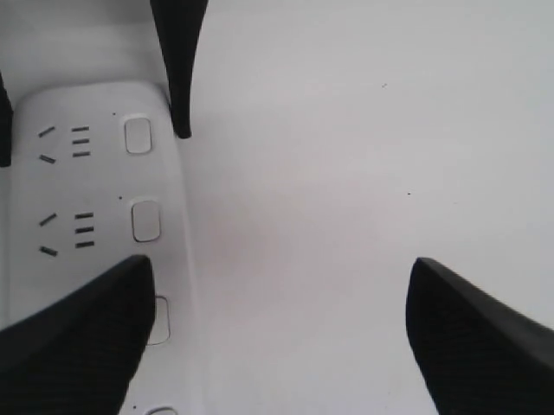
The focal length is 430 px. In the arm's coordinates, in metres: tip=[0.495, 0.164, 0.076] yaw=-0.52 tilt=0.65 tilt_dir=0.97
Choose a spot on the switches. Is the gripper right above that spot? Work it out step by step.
Switches: at (145, 220)
Going straight down, the gripper lands at: (262, 311)
Error right in the picture ≈ -0.054 m
Error up in the picture ≈ 0.037 m
Picture right, in the arm's axes = (cos(yaw), sin(yaw)) = (cos(-0.52), sin(-0.52)) = (0.868, -0.497)
Picture up, in the arm's axes = (-sin(yaw), cos(yaw)) = (0.497, 0.868)
Move = error right × picture right + error up × picture up = -0.054 × (0.868, -0.497) + 0.037 × (0.497, 0.868) = (-0.028, 0.059) m
Goal = tip + move = (0.495, 0.164) + (-0.028, 0.059) = (0.467, 0.223) m
Distance to move = √((-0.028)² + 0.059²) = 0.065 m
Lined up (within 0.02 m)? 0.065 ≥ 0.02, so no
